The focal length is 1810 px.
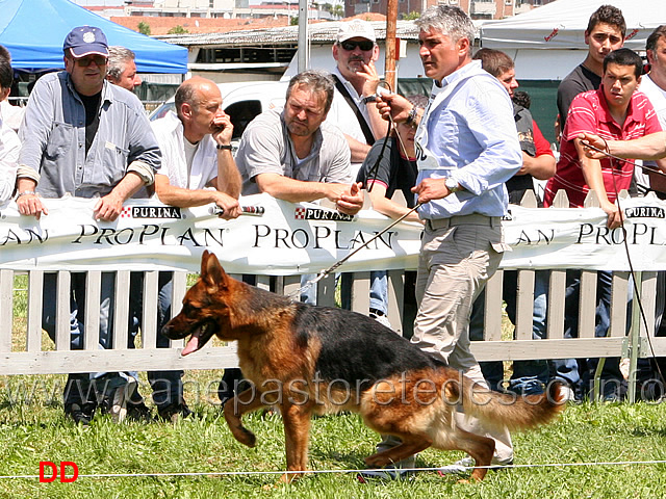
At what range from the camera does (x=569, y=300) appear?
13.6m

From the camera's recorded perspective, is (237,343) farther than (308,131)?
No

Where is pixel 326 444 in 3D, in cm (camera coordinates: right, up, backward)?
(-4, -116, -1077)

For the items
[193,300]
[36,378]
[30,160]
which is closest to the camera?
[193,300]

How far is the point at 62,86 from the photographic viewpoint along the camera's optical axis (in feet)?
36.5

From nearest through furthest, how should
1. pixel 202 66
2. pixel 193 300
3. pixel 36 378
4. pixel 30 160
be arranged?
pixel 193 300
pixel 30 160
pixel 36 378
pixel 202 66

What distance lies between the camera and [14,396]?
12.5m

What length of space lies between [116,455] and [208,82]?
2.98 m

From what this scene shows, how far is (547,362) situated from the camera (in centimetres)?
1353

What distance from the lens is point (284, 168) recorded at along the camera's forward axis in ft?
39.0

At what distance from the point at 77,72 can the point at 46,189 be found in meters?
0.76

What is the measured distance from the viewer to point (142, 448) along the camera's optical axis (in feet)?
34.2

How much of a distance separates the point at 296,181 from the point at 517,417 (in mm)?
3064

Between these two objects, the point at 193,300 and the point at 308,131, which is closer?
the point at 193,300

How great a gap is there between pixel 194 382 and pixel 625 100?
3851 mm

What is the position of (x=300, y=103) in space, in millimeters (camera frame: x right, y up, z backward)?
(-208, 926, -11477)

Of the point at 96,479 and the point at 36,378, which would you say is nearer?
the point at 96,479

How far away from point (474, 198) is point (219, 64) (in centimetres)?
4980

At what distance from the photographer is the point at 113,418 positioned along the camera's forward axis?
38.1 ft

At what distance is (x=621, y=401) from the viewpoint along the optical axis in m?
13.3

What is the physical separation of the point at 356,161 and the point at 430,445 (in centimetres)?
475

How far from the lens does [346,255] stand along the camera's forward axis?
470 inches

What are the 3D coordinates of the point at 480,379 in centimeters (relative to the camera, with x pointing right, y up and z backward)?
(82, -73, -1007)
